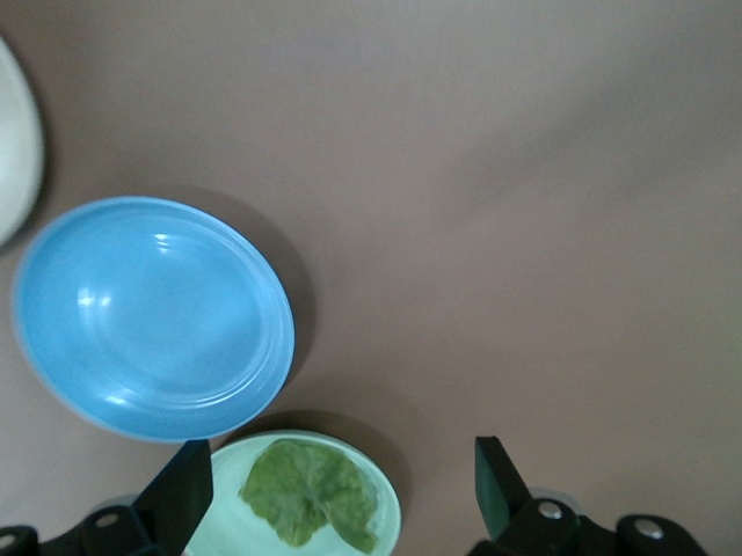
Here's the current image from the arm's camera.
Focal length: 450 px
Question: Were the lettuce at x=311, y=492 moved across to the gripper's other side, would it appear left of the gripper in the image?
Answer: no

Question: Does the right half of the photo contain less or more of the beige plate at x=17, y=139 than the left half?
Answer: less

Question: If this picture were projected onto a screen, which side would the beige plate at x=17, y=139 be on for the audience in front: right or left?
Answer: left

